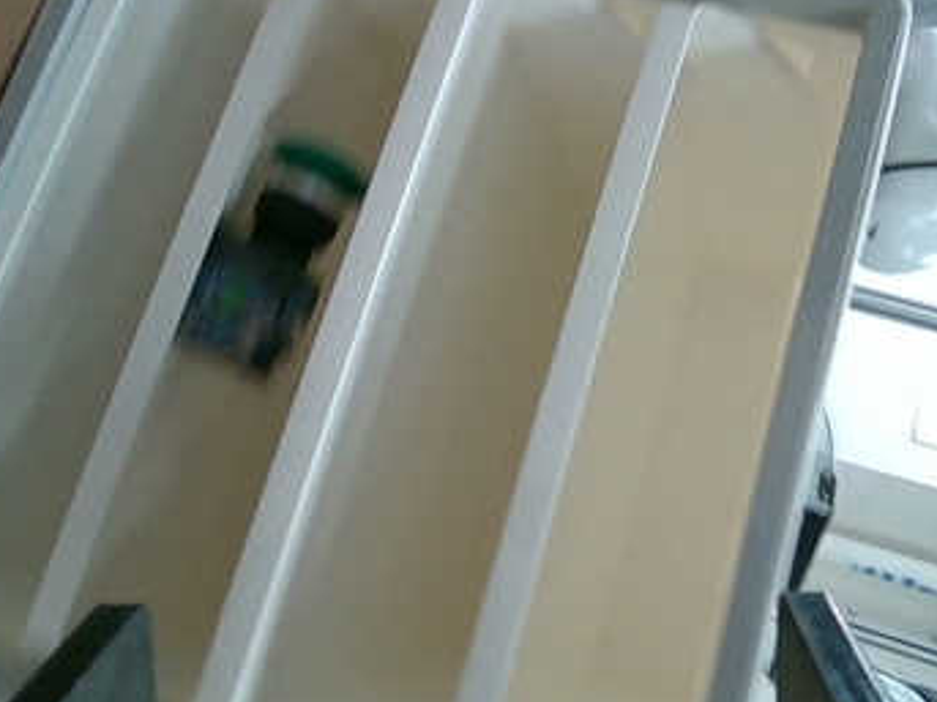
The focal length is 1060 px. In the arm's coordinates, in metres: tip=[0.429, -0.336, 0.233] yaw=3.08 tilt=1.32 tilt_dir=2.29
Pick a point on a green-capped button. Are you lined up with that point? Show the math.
Green-capped button: at (277, 255)
Going straight down, the gripper lands: left of the image
Error right in the image ≈ 0.128 m
Error up in the image ≈ -0.106 m
Image right, in the arm's axes = (cos(yaw), sin(yaw)) = (cos(3.08), sin(3.08)) = (-0.998, 0.062)
Image up, in the arm's axes = (-sin(yaw), cos(yaw)) = (-0.062, -0.998)
Move = error right × image right + error up × image up = 0.128 × (-0.998, 0.062) + (-0.106) × (-0.062, -0.998) = (-0.121, 0.114) m
New position = tip + move = (0.429, -0.336) + (-0.121, 0.114) = (0.308, -0.222) m
Length of the move = √((-0.121)² + 0.114²) = 0.166 m
Lined up (within 0.02 m)? 0.166 ≥ 0.02, so no
